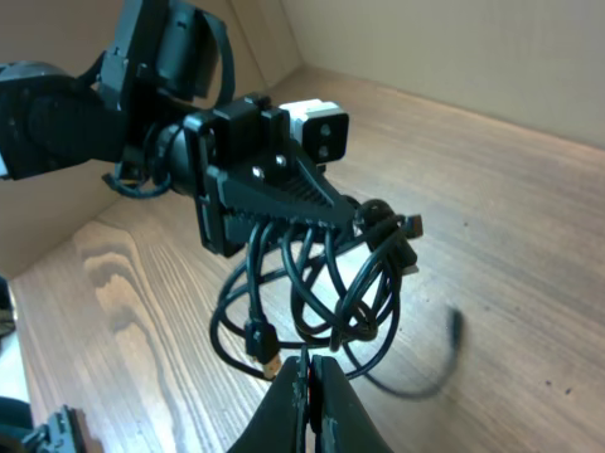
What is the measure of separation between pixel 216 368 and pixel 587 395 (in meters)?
0.399

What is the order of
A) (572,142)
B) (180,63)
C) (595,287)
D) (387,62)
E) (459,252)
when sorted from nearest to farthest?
(180,63) < (595,287) < (459,252) < (572,142) < (387,62)

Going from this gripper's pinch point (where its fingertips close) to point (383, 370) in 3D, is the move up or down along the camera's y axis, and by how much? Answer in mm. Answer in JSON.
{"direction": "down", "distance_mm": 121}

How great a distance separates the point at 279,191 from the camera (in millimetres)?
242

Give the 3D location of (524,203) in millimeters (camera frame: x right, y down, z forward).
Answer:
(286, -30, 516)

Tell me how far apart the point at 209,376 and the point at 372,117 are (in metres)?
0.516

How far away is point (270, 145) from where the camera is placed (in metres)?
0.268

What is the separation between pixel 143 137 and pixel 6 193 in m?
0.620

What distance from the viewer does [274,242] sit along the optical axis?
253 millimetres

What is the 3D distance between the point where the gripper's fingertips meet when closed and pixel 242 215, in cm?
17.3

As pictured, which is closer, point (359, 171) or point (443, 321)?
point (443, 321)

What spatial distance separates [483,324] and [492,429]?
0.351 feet

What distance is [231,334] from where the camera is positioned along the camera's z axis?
54.1 centimetres

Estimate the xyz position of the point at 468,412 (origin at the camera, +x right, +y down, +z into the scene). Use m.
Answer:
(0.159, 0.178, 0.385)

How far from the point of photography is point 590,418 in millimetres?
349

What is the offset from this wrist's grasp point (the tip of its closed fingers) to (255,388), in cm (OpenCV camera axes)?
(-5.7, 15.5, 38.4)

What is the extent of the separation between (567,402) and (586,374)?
3.4cm

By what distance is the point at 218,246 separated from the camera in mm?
278

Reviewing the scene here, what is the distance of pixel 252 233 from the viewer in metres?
0.252

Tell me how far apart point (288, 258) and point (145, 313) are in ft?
1.500

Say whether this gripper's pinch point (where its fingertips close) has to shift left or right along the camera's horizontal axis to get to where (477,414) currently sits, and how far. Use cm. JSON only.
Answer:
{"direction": "right", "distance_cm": 16.3}

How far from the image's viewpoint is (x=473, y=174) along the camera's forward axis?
0.578 m

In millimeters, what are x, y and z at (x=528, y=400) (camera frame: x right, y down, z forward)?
(211, 163, 373)

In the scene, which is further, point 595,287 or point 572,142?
point 572,142

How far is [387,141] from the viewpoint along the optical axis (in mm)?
691

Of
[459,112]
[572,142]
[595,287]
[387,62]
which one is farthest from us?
[387,62]

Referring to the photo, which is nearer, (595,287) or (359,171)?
(595,287)
